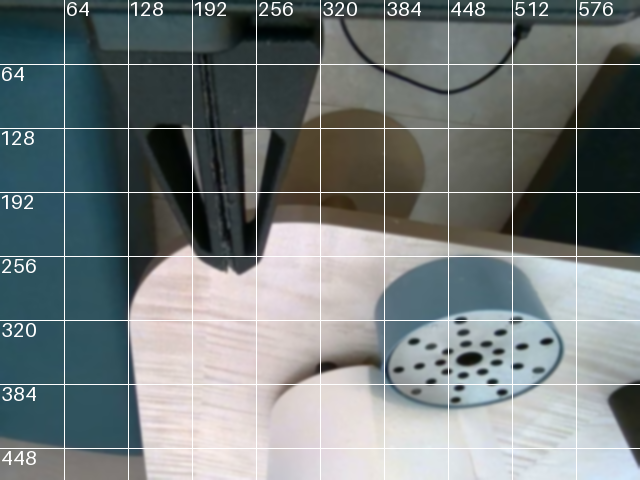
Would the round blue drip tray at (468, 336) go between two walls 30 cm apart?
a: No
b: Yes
b: Yes

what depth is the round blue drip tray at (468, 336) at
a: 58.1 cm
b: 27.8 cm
b: 27.8 cm

